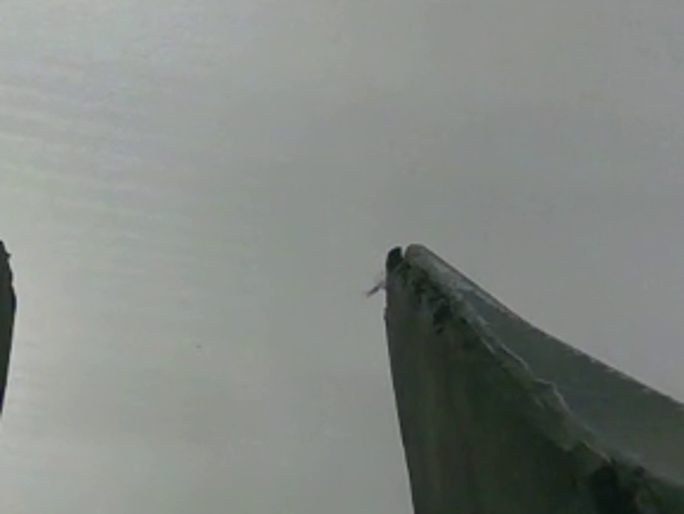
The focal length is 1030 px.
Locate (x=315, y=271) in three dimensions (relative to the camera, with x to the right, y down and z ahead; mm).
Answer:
(-7, 3, 243)

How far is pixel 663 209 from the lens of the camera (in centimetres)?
25.5

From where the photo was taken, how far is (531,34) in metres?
0.247

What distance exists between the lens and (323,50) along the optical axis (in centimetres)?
23.9

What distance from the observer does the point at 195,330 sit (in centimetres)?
23.9

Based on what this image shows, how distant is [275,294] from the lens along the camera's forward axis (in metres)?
0.242

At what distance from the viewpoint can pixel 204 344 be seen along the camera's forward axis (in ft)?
0.786

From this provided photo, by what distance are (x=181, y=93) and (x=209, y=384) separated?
6.8 centimetres

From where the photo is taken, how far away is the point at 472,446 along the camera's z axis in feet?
0.345

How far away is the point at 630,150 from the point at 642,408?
0.170 metres

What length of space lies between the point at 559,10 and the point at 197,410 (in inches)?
5.02

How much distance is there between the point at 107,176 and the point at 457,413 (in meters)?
0.144

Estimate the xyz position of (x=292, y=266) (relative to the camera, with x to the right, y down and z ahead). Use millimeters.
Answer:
(-12, 2, 242)

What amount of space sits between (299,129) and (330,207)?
0.020 meters

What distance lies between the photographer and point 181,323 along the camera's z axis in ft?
0.782

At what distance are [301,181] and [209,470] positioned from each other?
0.231 ft

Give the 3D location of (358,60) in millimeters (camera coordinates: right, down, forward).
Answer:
(3, -47, 241)

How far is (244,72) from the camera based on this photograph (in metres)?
0.237
